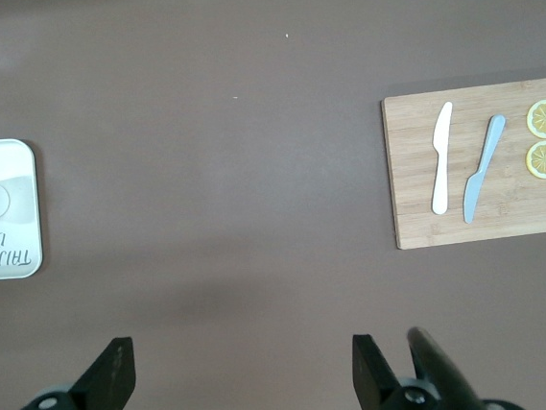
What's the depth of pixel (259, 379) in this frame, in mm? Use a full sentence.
In camera coordinates, pixel (259, 379) has a depth of 595mm.

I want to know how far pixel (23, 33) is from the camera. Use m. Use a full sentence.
Measured from the camera, pixel (23, 33) is 0.575m away.

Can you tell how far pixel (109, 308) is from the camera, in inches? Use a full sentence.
The z-distance from the camera to pixel (109, 308) is 23.2in.

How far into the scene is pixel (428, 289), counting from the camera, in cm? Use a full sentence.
The distance between the lens and pixel (428, 289) is 59.6cm.

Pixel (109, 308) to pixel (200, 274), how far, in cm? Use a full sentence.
Measured in 3D, the distance from pixel (109, 308) to pixel (200, 274) is 15.7cm.

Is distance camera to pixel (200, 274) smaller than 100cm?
yes

